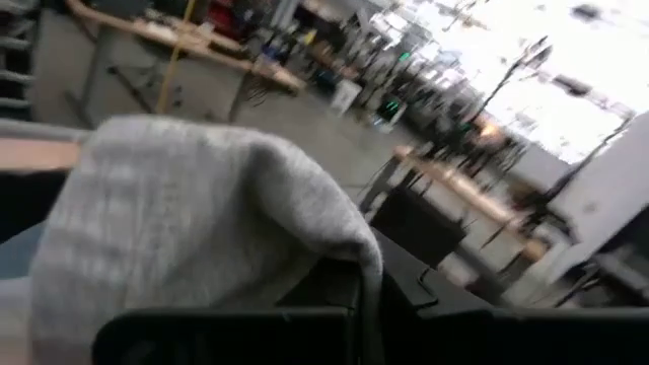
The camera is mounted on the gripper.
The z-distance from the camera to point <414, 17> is 484.9 centimetres.
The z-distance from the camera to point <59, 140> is 42.1 centimetres.
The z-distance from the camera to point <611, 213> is 397.6 centimetres.
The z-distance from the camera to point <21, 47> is 157.6 centimetres.
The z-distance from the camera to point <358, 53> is 539.8 centimetres.
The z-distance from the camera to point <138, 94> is 288.3 centimetres.
